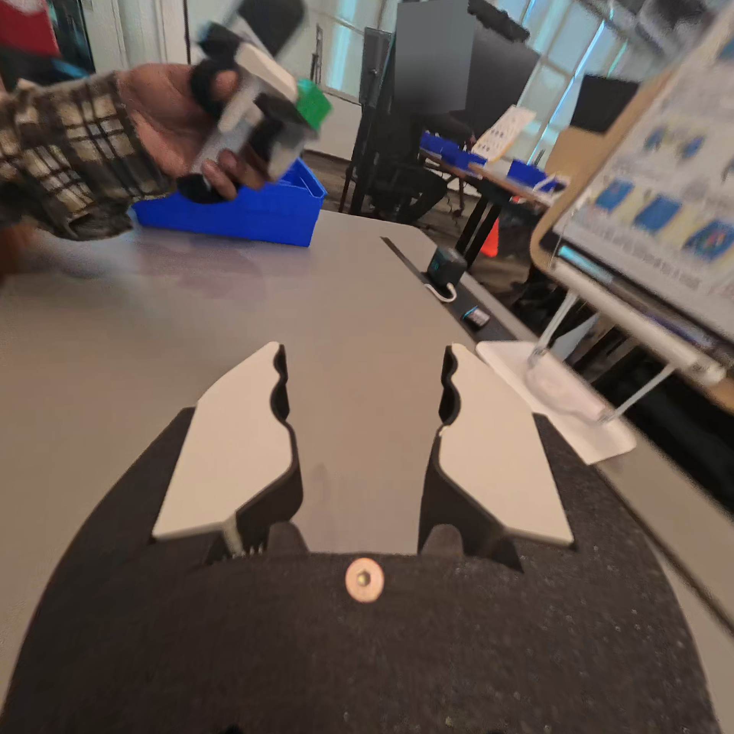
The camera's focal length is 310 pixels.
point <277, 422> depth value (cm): 8.4
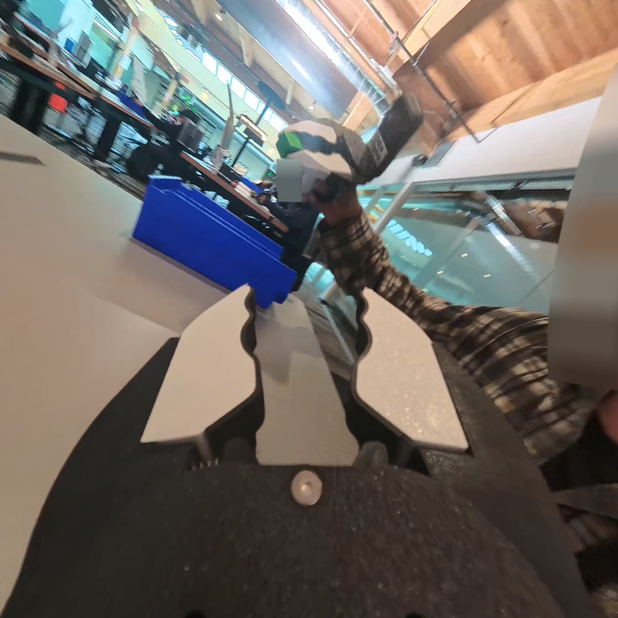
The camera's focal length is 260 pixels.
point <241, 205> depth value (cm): 168.4
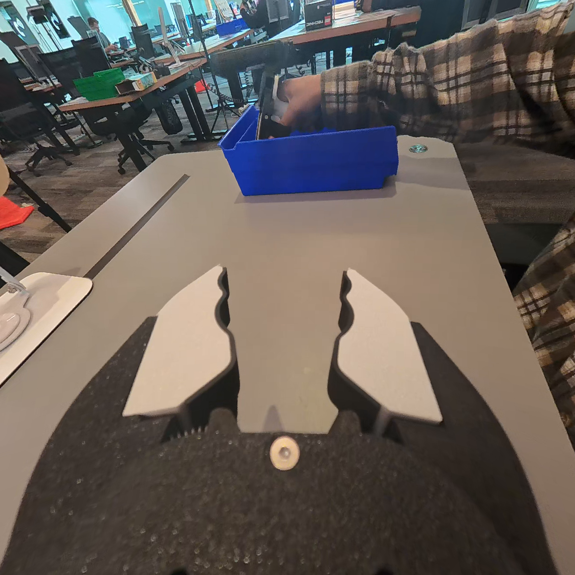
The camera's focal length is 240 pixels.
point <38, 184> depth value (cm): 297.5
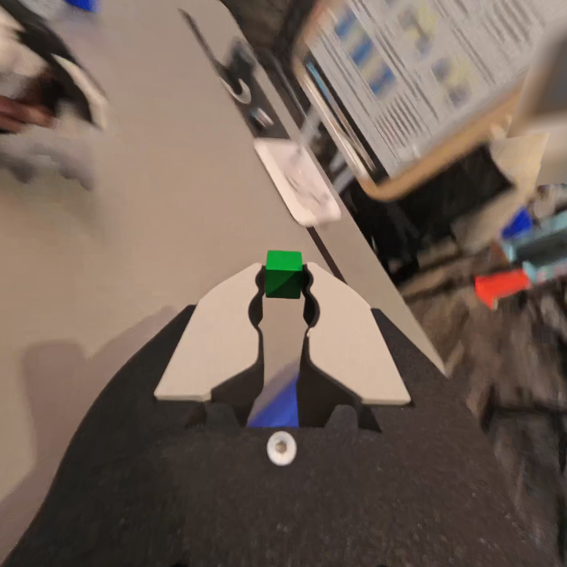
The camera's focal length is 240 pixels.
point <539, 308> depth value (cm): 362.5
